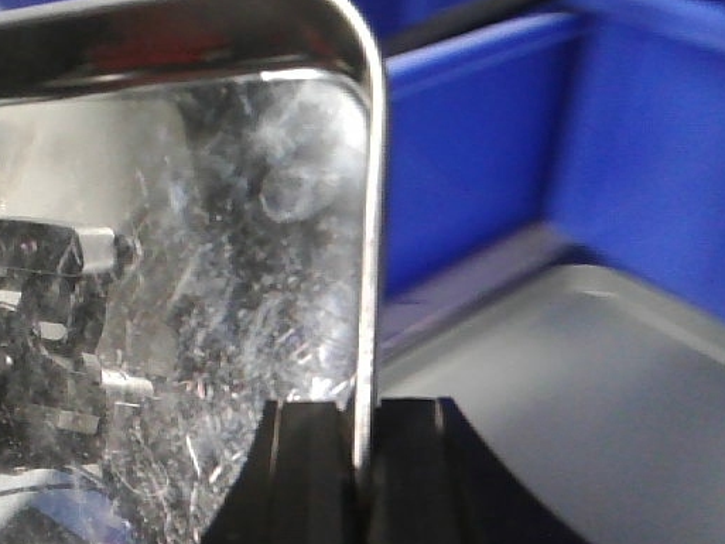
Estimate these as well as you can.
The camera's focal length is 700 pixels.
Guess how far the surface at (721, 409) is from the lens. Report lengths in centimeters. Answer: I'd say 38.0 cm.
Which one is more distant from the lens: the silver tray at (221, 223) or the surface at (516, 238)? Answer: That's the surface at (516, 238).
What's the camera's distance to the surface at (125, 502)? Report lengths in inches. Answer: That's 6.6 in.
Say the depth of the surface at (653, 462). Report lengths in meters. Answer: 0.359 m or so.
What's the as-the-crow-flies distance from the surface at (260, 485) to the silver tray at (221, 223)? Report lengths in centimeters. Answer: ~9.0 cm
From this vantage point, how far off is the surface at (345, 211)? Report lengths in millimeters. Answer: I'd estimate 158 mm.
